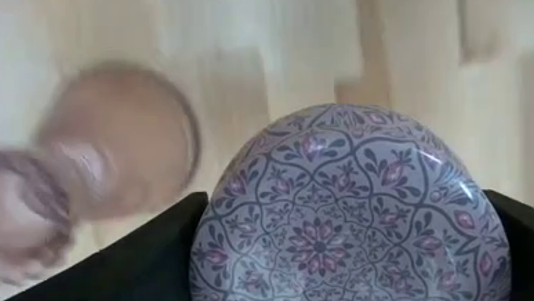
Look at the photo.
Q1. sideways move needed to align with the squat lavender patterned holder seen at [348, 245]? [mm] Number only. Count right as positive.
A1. -3

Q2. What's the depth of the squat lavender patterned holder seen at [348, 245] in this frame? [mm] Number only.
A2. 88

